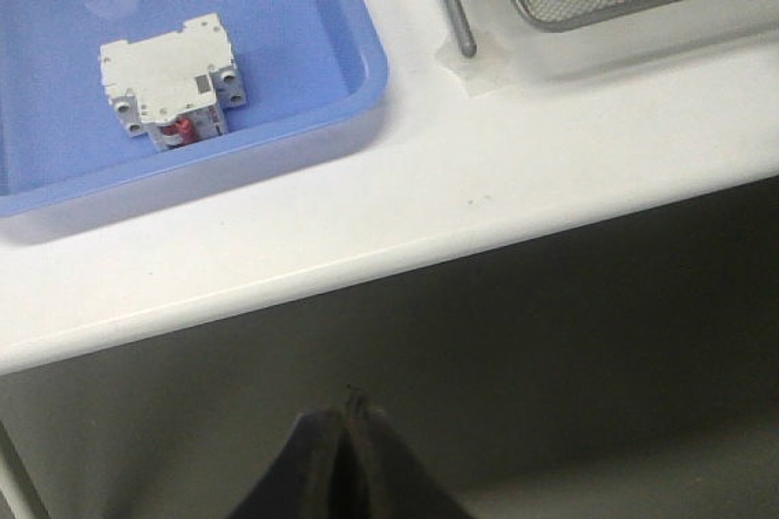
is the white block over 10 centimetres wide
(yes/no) no
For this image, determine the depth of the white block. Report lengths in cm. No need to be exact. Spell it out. thirty-eight centimetres
